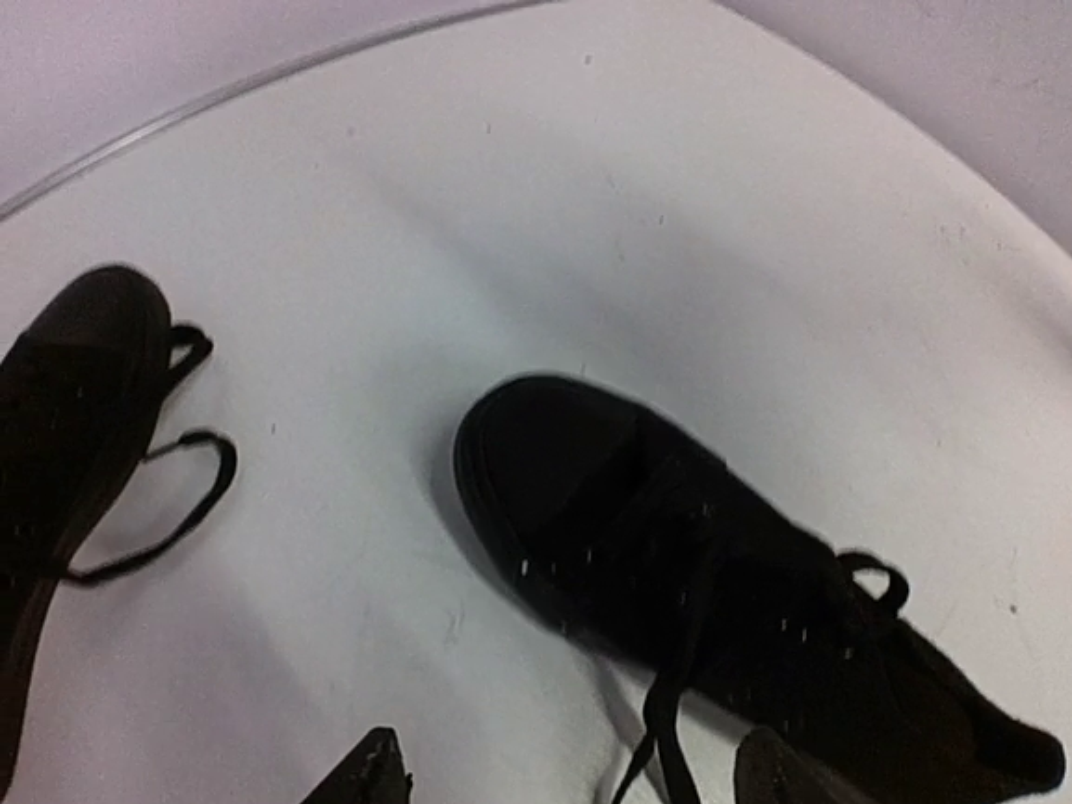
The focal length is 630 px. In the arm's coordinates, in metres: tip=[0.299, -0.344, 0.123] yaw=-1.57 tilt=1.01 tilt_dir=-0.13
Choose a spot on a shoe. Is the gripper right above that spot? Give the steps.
Shoe: at (88, 376)
Spot straight below the gripper: (510, 767)
Offset right in the image ≈ -0.179 m
Offset up in the image ≈ 0.117 m
Image right, in the arm's axes = (cos(yaw), sin(yaw)) = (cos(-1.57), sin(-1.57)) = (0.001, -1.000)
Image up, in the arm's axes = (-sin(yaw), cos(yaw)) = (1.000, 0.001)
Move = offset right × image right + offset up × image up = -0.179 × (0.001, -1.000) + 0.117 × (1.000, 0.001) = (0.117, 0.179) m
Goal = tip + move = (0.299, -0.344) + (0.117, 0.179) = (0.416, -0.165) m
Distance to move = √(0.117² + 0.179²) = 0.214 m
Lined up (within 0.02 m)? 0.214 ≥ 0.02, so no
